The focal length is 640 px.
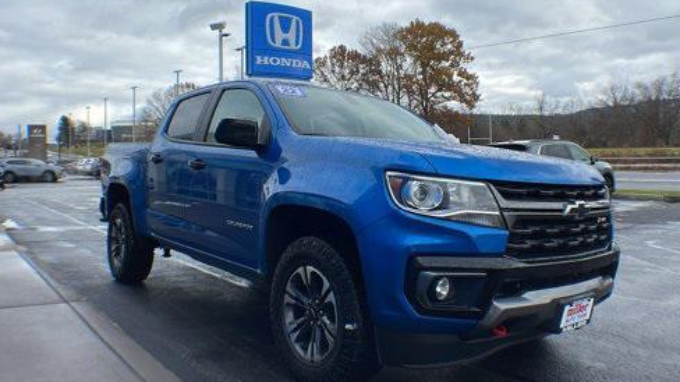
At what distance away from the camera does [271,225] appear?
409 cm

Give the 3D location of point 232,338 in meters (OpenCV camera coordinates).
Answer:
(-0.80, 1.09, 4.82)

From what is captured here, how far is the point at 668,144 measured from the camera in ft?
156

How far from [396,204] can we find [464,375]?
1483mm

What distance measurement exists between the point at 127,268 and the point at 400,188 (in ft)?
13.8

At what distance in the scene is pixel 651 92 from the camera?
49.4 m

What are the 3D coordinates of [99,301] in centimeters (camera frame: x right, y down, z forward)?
(-215, 99, 588)

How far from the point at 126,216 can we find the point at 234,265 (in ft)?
7.54

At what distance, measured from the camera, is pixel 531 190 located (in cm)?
336

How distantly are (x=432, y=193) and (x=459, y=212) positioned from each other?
0.54 feet

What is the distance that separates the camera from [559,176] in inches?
139

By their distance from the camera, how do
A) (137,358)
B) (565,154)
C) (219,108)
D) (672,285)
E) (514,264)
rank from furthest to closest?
(565,154)
(672,285)
(219,108)
(137,358)
(514,264)

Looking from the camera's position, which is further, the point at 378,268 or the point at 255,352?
the point at 255,352

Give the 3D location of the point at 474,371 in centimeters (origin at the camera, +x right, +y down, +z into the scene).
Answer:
(87, 116, 414)

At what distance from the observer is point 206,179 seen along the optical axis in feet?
16.2

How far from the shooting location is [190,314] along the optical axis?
5510mm

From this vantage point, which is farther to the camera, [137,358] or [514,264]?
[137,358]

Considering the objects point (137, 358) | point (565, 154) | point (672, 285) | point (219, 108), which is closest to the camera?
point (137, 358)

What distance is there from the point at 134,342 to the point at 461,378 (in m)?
2.31

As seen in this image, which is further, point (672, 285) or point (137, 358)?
point (672, 285)

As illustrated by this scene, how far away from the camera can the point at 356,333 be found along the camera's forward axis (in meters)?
3.38

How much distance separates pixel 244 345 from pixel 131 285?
2.51 m

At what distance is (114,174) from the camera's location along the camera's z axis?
6.78 m
